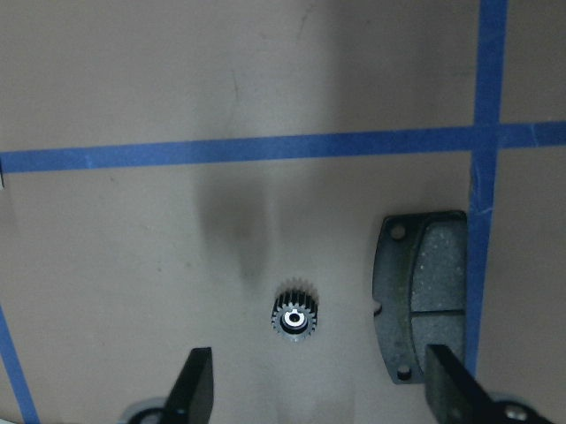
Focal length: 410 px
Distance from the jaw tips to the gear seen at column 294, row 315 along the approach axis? Approx. 1.4 inches
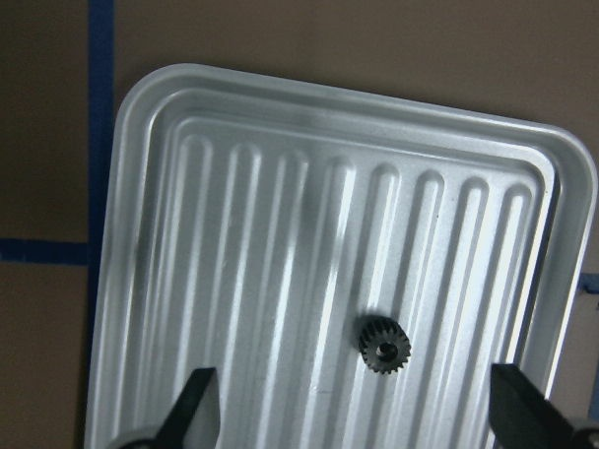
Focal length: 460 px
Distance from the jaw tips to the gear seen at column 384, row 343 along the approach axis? Approx. 1.5 inches
